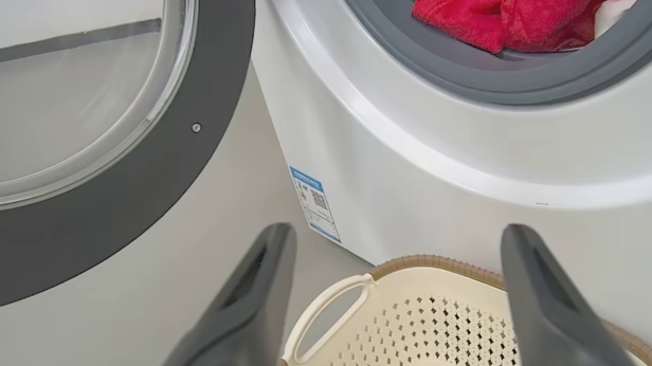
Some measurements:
I'd like the distance from the camera to the point at (301, 103).
(A) 22 in
(B) 35 in
(A)
depth check: the point at (381, 244) vs the point at (537, 81), which is farther
(A) the point at (381, 244)
(B) the point at (537, 81)
(A)
How far does the camera sit from the point at (166, 253)?
(A) 50 in
(B) 32 in
(B)
What depth would a depth sensor at the camera report for the point at (493, 70)?
(A) 4 in
(B) 14 in
(C) 8 in
(B)
I need the actual distance from the point at (166, 253) to the point at (301, 103), not the on-screen one.
(A) 31 in
(B) 15 in
(C) 7 in
(B)
The point at (381, 244) and the point at (346, 54): distance?
(A) 9 in
(B) 3 in
(C) 2 in
(D) 5 in
(A)
The point at (381, 185) is how far from the camera?
(A) 12 in
(B) 59 in
(C) 35 in
(D) 21 in
(D)
how far is the point at (537, 81) from the point at (381, 185) in real life
(A) 4 in
(B) 9 in
(C) 2 in
(B)
